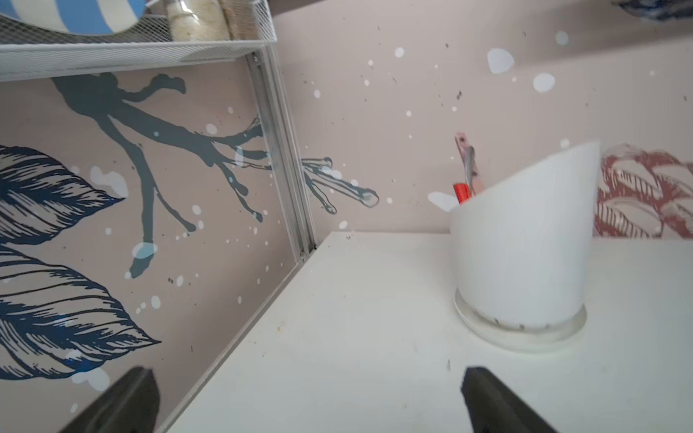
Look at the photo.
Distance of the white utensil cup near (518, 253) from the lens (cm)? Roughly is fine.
I'd estimate 30 centimeters.
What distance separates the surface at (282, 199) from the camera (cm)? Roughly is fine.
Close to 61 centimeters.
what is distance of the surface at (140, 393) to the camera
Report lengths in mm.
Roughly 82 millimeters.
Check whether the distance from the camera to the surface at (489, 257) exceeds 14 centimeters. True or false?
True
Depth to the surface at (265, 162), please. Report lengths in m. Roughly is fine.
About 0.57 meters from the camera.
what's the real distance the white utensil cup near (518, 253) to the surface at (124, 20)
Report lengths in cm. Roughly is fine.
It's about 40 centimeters.
